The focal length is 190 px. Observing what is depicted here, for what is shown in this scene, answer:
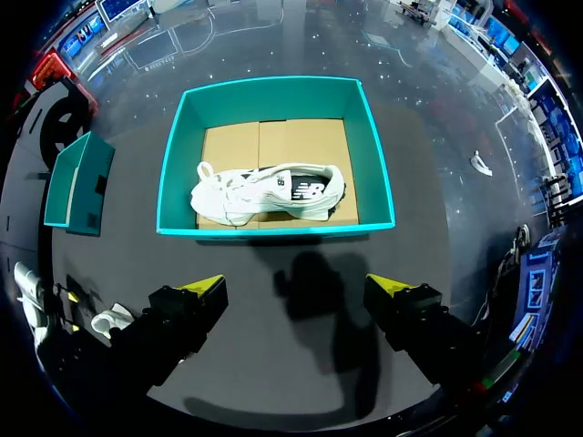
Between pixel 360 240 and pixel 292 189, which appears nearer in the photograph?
pixel 292 189

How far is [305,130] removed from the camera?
43.7 cm

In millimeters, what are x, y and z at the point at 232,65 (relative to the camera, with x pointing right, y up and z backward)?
(-216, 497, -501)

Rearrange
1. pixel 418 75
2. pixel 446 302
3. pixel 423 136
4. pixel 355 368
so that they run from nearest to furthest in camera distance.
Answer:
pixel 355 368 < pixel 446 302 < pixel 423 136 < pixel 418 75

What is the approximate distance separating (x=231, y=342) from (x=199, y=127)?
1.647ft

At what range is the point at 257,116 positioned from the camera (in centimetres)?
41.8

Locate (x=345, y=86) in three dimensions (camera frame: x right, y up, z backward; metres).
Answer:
(0.105, 0.259, -0.336)

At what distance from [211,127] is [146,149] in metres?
0.230

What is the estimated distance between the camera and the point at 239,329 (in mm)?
344

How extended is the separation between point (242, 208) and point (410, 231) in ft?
1.222

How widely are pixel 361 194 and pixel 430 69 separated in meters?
0.832

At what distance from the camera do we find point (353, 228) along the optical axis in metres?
0.254

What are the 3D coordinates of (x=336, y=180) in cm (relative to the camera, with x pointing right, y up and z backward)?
(6.2, 4.4, -28.6)

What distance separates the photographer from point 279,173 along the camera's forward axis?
1.025ft

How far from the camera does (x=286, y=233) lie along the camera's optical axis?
255 mm

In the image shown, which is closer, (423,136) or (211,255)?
(211,255)

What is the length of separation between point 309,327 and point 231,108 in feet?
1.664

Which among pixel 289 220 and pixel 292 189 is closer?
pixel 292 189

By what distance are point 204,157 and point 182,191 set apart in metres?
0.125

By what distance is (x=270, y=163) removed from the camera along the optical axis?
41.7 centimetres

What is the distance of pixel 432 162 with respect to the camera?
1.450 ft

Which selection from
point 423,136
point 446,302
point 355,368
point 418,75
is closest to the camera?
point 355,368

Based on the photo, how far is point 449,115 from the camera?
1.629 feet
